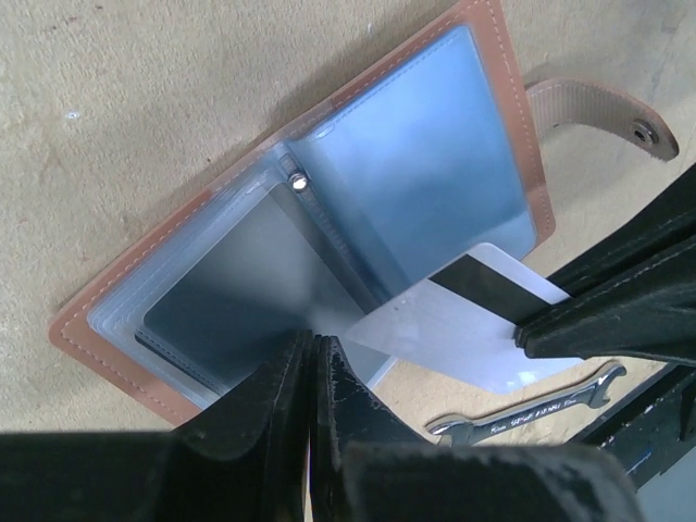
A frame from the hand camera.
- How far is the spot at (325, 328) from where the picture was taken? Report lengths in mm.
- 155 mm
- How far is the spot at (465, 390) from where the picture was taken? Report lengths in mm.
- 241 mm
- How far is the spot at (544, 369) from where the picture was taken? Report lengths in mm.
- 161 mm
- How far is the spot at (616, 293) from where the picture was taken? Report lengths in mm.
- 123 mm
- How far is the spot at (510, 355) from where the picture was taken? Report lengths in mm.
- 152 mm
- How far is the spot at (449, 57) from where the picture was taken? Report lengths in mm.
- 135 mm
